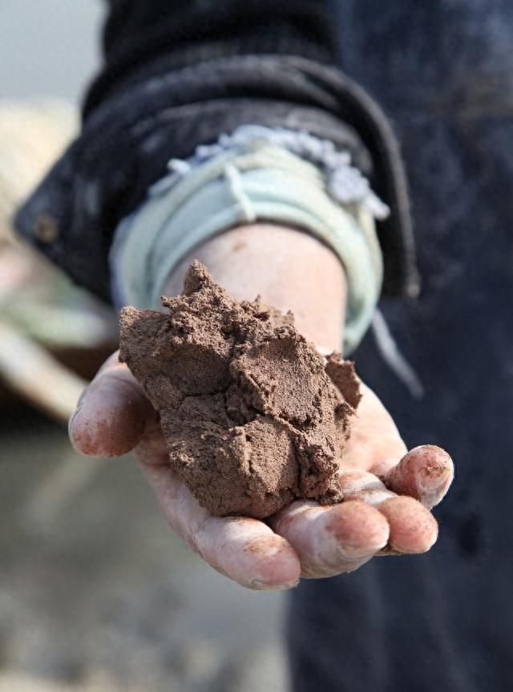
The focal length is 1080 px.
How wide is the light green knit cuff at pixel (236, 205), for grasping purposes? Roughly is fine. Don't use digits.
Nine centimetres.

what's the real distance the clump of soil at pixel (242, 399) to the light green knit cuff at pixel (236, 205)
Roughly is fine. Don't use digits.
Eight centimetres.

For this image, determine the depth of the light green knit cuff at pixel (236, 205). Roughly is fine. Don't use digits.
Thirty-seven centimetres.

Determine the length of the clump of soil at pixel (242, 399). Roughly is fine. Don't use digits.
Eight centimetres.

How far away does the clump of soil at pixel (242, 399) sit from the point where this was shot? Roughly is fine. Don't use digits.
Thirty-two centimetres.

